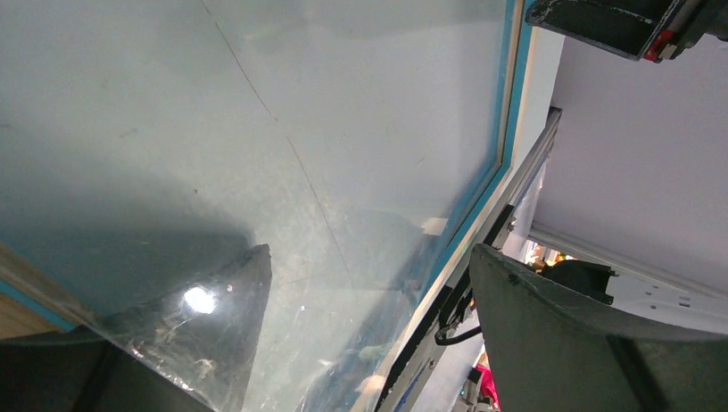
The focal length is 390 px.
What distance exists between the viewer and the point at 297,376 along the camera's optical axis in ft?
0.699

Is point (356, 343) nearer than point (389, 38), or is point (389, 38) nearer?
point (389, 38)

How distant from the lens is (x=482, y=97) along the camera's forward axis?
299 millimetres

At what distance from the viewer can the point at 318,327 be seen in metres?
0.212

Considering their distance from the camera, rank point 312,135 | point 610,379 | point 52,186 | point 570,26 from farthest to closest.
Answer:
point 570,26 → point 312,135 → point 52,186 → point 610,379

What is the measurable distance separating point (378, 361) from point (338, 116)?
217mm

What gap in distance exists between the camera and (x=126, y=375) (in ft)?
0.208

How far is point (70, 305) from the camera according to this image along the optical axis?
0.100 metres

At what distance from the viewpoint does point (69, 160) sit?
0.089 metres

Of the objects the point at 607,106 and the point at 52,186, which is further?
the point at 607,106

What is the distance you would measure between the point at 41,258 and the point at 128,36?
0.183 feet

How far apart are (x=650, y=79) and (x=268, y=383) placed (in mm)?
609

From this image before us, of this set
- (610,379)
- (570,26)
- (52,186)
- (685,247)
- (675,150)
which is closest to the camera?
(610,379)

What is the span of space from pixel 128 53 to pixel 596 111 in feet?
2.169

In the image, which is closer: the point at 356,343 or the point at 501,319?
the point at 501,319

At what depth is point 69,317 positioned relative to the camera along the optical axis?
0.331 feet

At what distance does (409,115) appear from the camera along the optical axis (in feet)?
0.693

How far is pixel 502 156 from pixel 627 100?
0.310 meters

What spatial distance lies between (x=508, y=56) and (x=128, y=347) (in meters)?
0.325

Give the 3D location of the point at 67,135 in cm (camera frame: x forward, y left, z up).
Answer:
(8.7, 6.7, 1.6)

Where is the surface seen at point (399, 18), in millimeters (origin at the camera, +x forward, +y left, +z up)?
(172, -16, 85)

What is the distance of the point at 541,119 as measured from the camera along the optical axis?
51.0 centimetres

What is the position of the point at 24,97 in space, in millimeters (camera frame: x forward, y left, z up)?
(78, 69, 22)
